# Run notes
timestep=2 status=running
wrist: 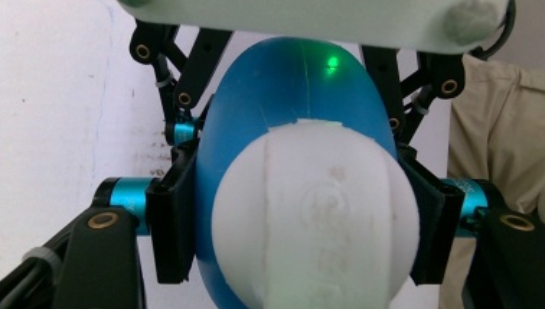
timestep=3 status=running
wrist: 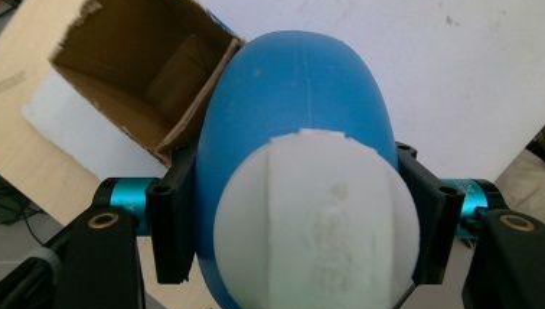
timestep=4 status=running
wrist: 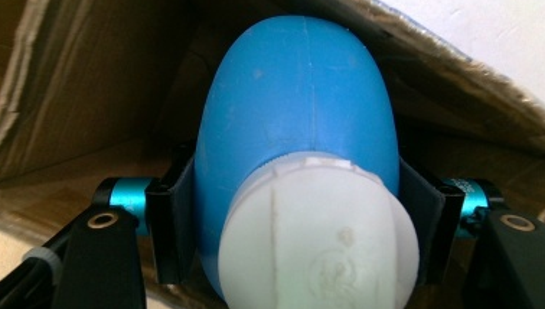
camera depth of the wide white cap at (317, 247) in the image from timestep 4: 53 mm
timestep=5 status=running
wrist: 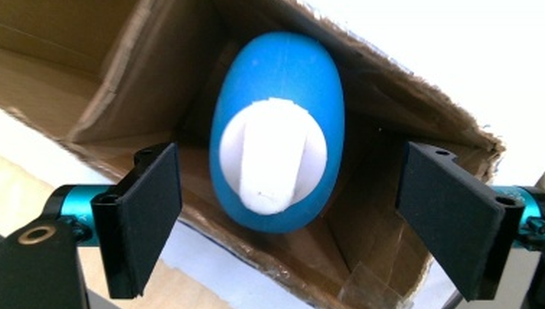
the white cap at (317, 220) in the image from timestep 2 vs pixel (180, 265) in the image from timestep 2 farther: pixel (180, 265) in the image from timestep 2
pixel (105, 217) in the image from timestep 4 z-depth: 70 mm
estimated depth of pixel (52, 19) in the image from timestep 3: 380 mm
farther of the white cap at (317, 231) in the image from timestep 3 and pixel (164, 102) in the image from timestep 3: pixel (164, 102) in the image from timestep 3
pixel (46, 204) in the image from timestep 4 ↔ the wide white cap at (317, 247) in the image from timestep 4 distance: 91 mm
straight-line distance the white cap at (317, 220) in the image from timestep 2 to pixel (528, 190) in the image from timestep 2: 461 mm
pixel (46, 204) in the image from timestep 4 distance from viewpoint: 97 mm
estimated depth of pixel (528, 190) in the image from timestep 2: 395 mm
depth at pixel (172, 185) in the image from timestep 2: 79 mm
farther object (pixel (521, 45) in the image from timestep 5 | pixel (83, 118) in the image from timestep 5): pixel (521, 45) in the image from timestep 5
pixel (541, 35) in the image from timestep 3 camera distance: 364 mm
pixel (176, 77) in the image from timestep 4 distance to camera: 235 mm
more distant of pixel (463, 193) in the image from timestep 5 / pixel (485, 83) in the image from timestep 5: pixel (485, 83) in the image from timestep 5
